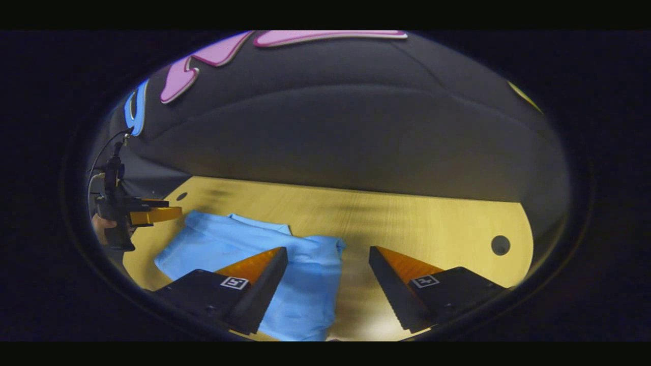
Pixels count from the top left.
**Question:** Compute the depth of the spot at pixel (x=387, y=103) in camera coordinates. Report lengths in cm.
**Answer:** 13.1 cm or so.

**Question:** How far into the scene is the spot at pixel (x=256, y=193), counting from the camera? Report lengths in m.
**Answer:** About 0.334 m from the camera.

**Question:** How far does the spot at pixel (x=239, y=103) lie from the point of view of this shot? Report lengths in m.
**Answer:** Around 0.154 m.

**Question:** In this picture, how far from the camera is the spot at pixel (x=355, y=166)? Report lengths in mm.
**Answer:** It's roughly 249 mm from the lens.

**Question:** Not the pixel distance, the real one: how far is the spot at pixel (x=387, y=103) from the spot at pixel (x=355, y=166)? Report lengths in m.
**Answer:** roughly 0.136 m

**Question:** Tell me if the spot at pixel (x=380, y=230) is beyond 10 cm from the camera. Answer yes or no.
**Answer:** Yes

